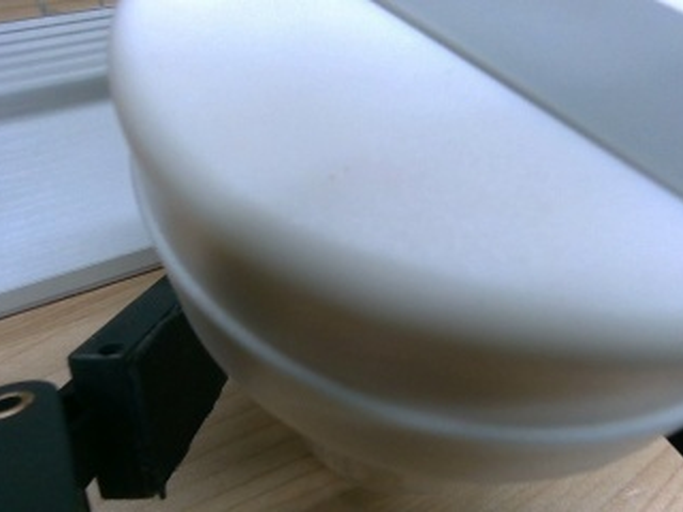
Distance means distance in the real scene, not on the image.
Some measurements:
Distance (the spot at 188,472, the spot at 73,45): 7 in
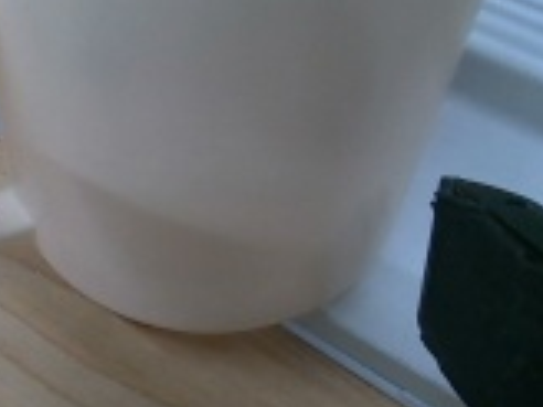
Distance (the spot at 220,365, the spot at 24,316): 2 in
